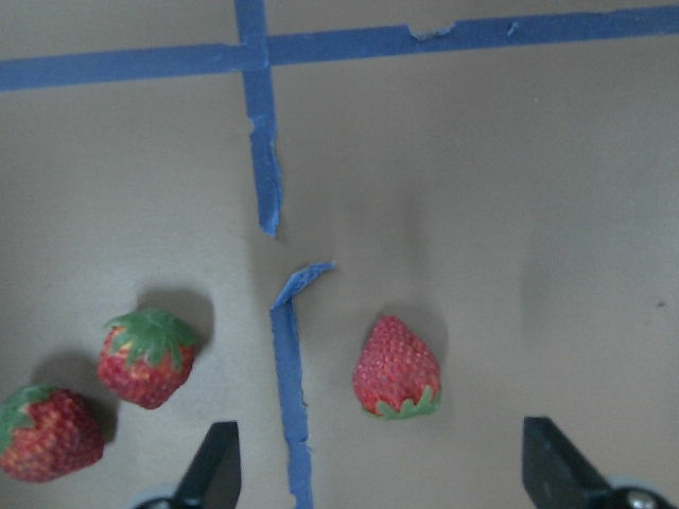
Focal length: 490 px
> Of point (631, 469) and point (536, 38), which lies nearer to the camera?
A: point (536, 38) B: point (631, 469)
A
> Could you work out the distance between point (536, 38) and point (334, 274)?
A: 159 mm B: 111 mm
B
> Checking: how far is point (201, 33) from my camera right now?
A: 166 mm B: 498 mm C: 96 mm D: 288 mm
A
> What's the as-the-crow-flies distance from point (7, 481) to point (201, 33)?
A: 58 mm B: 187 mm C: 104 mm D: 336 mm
B
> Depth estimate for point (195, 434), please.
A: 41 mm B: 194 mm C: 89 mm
B
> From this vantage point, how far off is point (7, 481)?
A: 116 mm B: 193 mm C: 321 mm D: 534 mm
B
